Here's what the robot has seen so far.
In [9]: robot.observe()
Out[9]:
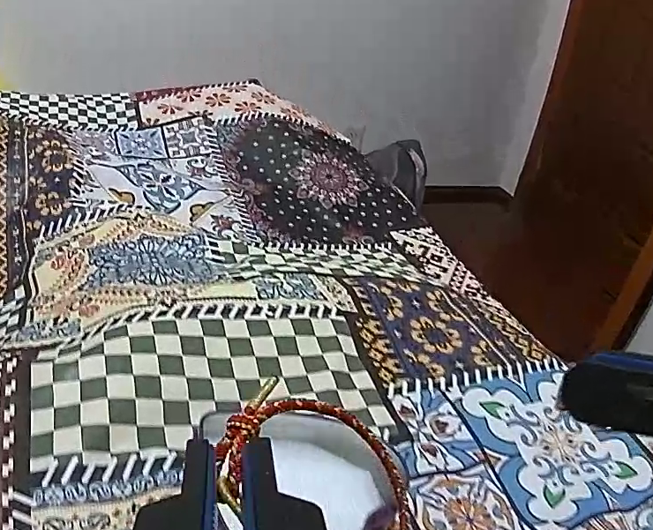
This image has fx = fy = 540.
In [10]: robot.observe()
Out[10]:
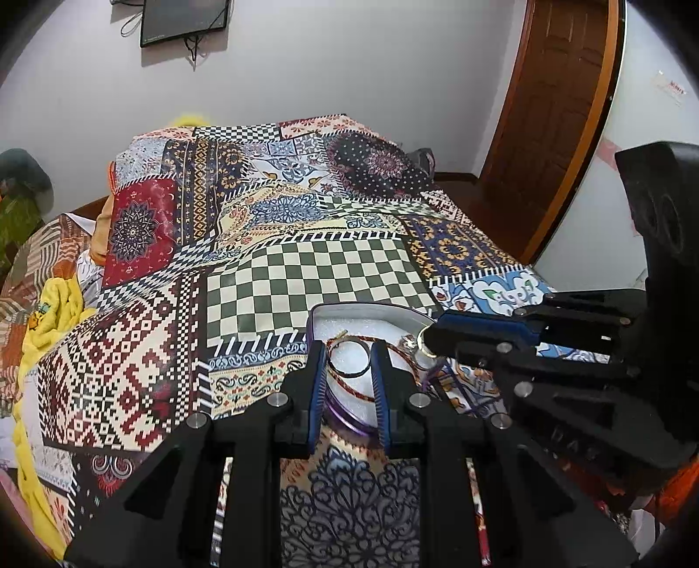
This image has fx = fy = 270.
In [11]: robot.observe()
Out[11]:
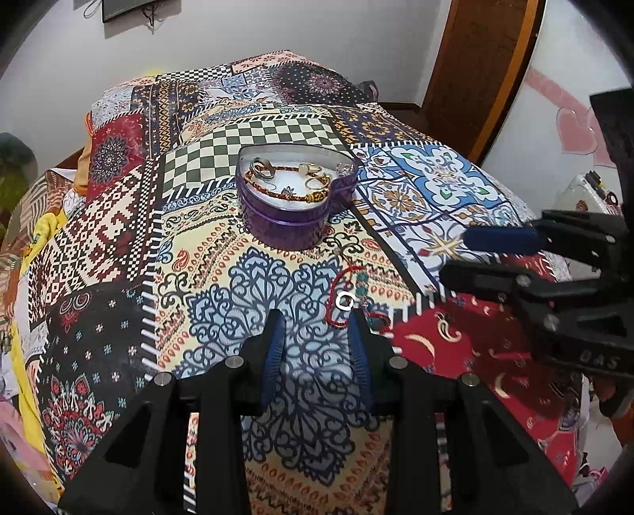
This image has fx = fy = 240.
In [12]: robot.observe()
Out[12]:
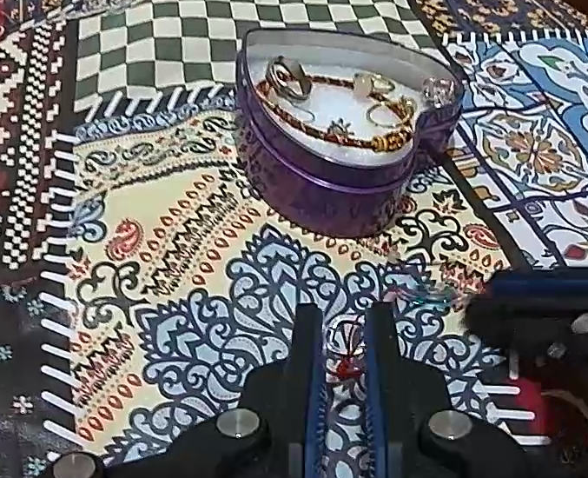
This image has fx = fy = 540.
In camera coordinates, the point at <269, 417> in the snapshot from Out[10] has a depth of 7.1 cm.
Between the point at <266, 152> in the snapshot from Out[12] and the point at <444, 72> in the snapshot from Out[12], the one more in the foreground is the point at <266, 152> in the snapshot from Out[12].
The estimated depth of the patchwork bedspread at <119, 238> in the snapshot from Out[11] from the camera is 16.9 cm.
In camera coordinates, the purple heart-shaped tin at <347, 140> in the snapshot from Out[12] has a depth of 19.1 cm.
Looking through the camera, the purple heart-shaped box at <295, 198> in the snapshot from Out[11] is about 15.7 cm away.
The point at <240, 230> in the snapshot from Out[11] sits 17.2 cm from the camera.
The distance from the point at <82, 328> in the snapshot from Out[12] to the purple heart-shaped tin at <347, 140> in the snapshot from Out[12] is 11.7 cm.
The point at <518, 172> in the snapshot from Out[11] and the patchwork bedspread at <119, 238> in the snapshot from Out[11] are 134.7 cm apart.
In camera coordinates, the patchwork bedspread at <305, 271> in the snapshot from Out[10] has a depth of 23.9 cm.
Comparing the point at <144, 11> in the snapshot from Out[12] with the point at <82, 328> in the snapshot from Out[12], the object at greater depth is the point at <144, 11> in the snapshot from Out[12].
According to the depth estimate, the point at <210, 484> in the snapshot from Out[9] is 9.8 cm from the camera.
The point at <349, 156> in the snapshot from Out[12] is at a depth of 18.4 cm.
